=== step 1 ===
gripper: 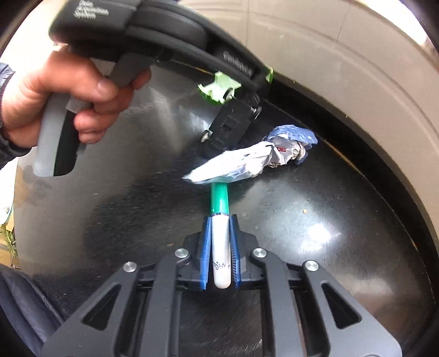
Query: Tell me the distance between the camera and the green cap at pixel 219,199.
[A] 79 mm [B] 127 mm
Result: [B] 127 mm
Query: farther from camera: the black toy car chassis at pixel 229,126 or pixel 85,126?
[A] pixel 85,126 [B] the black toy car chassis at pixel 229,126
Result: [B] the black toy car chassis at pixel 229,126
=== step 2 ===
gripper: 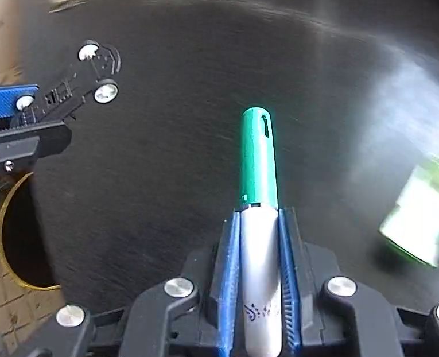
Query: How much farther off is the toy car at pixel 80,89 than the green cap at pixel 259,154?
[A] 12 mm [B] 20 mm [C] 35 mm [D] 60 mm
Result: [C] 35 mm
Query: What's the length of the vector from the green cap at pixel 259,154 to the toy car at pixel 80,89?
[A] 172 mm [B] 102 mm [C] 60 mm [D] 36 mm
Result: [B] 102 mm
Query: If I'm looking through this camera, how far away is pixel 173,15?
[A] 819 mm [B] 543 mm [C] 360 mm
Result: [C] 360 mm
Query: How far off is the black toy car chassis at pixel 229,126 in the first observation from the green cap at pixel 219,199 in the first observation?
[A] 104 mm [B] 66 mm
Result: [B] 66 mm
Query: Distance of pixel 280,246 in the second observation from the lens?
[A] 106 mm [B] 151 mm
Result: [A] 106 mm
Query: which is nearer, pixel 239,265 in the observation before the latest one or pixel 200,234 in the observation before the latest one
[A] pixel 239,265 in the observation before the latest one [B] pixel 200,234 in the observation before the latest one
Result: [A] pixel 239,265 in the observation before the latest one
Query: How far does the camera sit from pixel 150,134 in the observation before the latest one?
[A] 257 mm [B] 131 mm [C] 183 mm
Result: [C] 183 mm
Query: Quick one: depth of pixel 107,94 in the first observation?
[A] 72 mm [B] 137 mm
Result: [A] 72 mm
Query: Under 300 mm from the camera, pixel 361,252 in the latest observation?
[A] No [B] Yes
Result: [B] Yes
